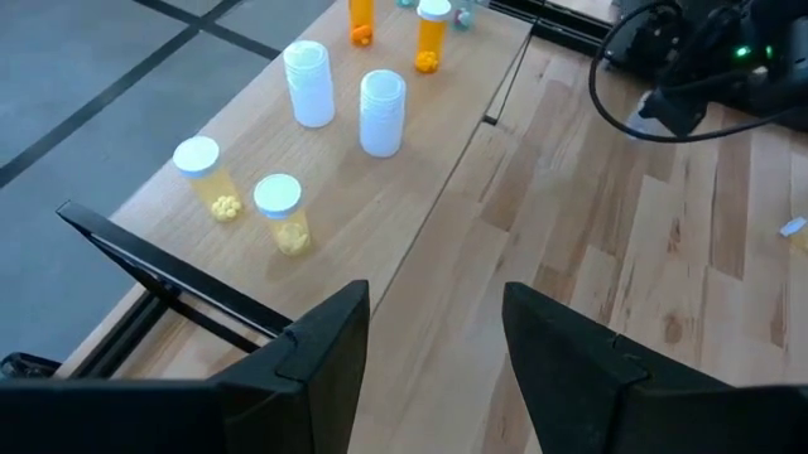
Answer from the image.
(1) From the camera's view, which way should the white cap located at 279,191 not be slid if it is meant to get closer to the orange-yellow bottle located at 431,38 sideways: left or right?
Solution: left
(2) If I nudge the white cap located at 279,191 closer to the orange-yellow bottle located at 431,38, which way does it travel in the photo, right or left?
Solution: right
